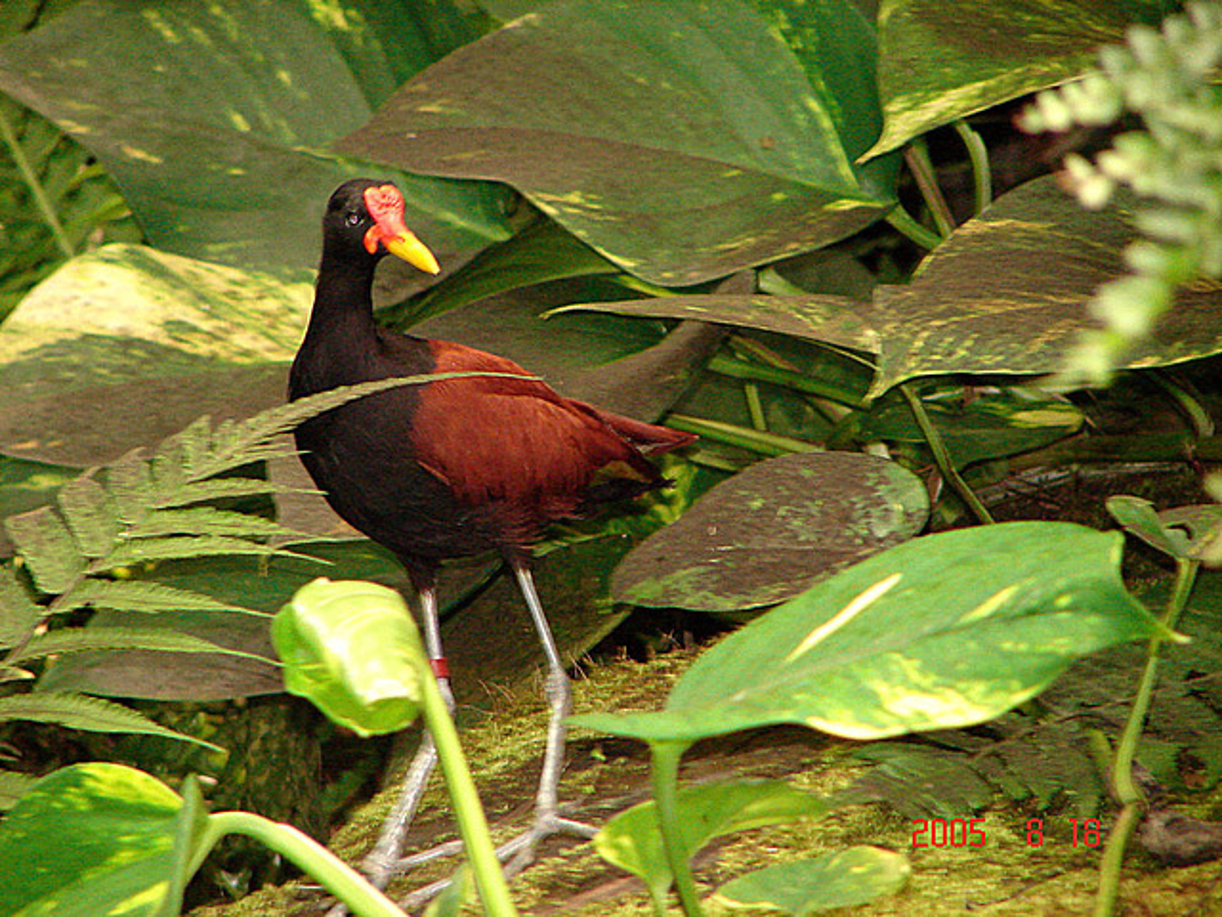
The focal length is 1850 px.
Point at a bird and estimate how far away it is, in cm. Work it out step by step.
Position in the image: (449, 465)
Edge pixels: (363, 178), (569, 831)
Size in pixels = sqrt((569 - 363)^2 + (831 - 178)^2) = 685 px
Real size ≈ 24.0 cm
Distance from the camera = focal length * real size / size in pixels = 1850 * 24.0 / 685 = 64.8 cm
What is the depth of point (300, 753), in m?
0.78
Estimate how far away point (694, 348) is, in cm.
68.0
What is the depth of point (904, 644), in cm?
39.0
